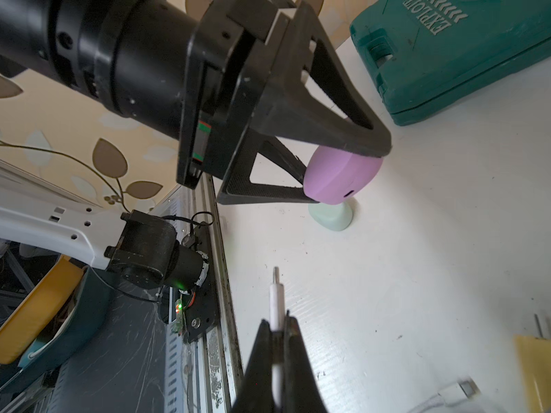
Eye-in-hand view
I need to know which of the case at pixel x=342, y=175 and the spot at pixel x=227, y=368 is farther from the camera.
the spot at pixel x=227, y=368
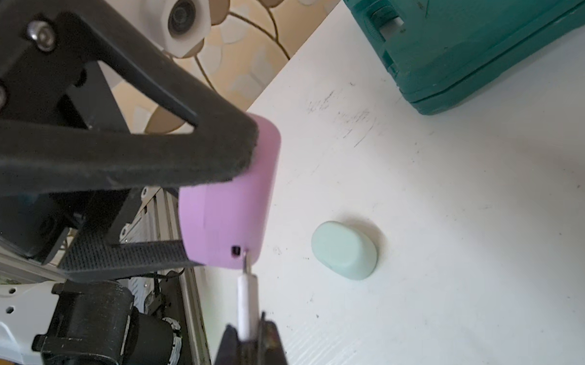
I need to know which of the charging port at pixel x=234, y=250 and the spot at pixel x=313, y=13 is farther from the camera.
the spot at pixel x=313, y=13
